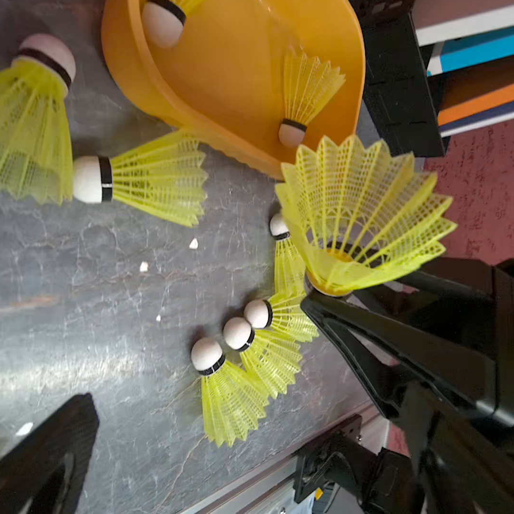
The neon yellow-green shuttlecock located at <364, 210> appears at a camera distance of 13.7 centimeters.
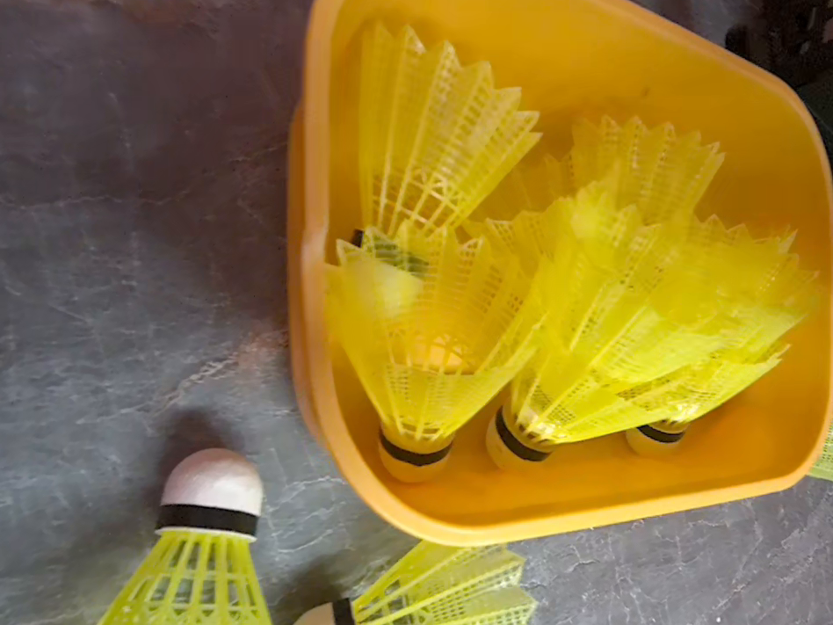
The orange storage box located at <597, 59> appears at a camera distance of 21.9 centimeters.
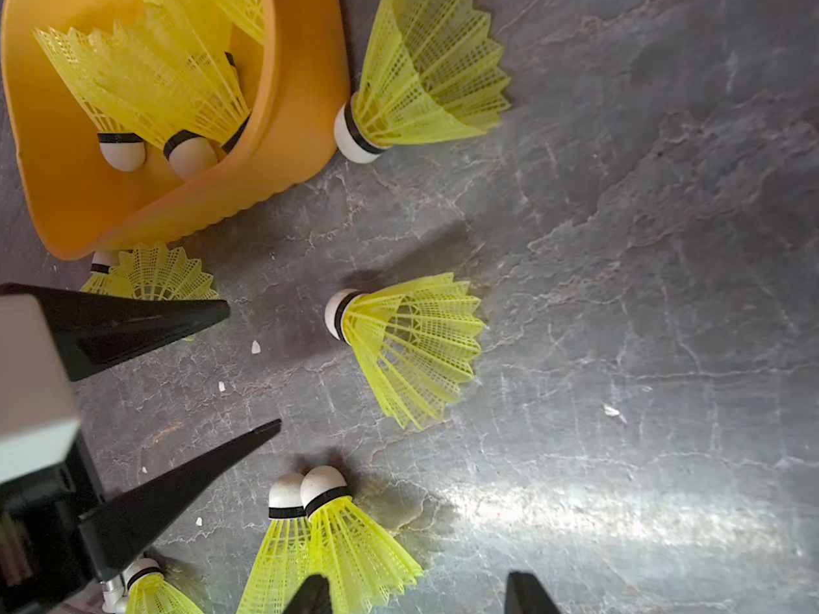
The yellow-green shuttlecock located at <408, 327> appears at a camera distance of 22.4 centimeters.
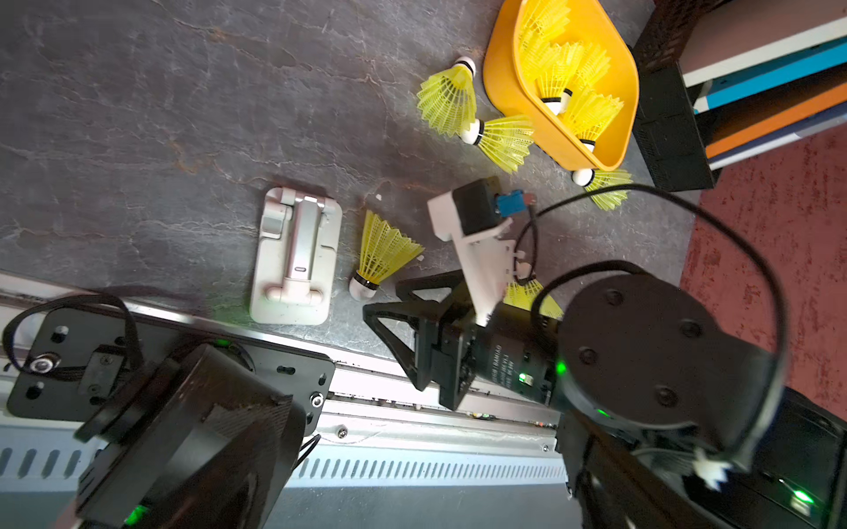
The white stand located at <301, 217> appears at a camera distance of 25.0 centimeters.
